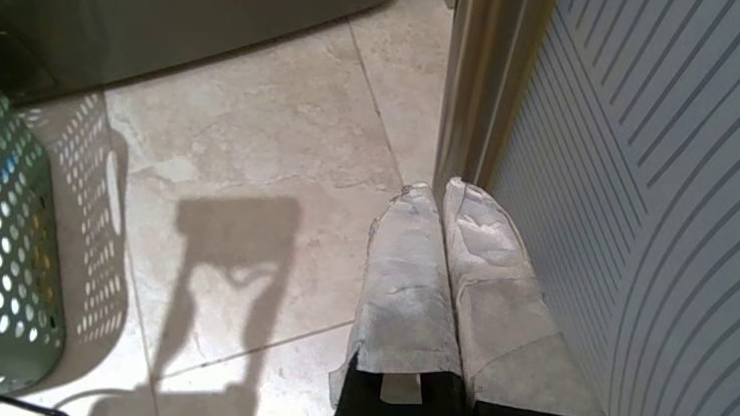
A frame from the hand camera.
The camera is separated from the tiled floor at pixel <245, 127> by 31 inches.
Along the optical axis, the point at <318, 127> lies beyond the point at <313, 415> by 5 inches.
The distance of the tiled floor at pixel <245, 127> from the point at <313, 415> is about 14 inches.
The distance from the camera to the point at <706, 272> comes out to 10 inches.
The picture puts the point at <560, 95> at a depth of 14 inches.
The scene depth at the point at <681, 53> is 9 inches.
The point at <706, 272> and the point at <241, 283> are 22 inches apart.
